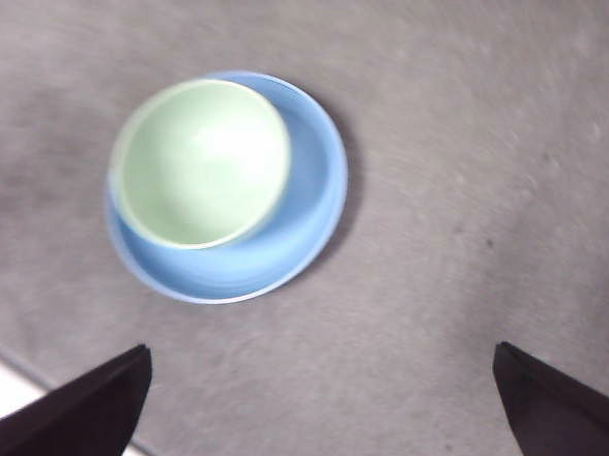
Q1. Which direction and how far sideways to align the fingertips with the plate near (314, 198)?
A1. left by 0.7 cm

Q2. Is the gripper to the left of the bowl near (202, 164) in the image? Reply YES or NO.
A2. NO

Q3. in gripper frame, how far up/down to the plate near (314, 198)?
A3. down by 2.7 cm

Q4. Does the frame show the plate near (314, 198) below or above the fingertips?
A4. above

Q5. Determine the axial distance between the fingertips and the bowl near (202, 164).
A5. approximately 28.9 cm

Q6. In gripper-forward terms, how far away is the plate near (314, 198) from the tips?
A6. approximately 26.1 cm

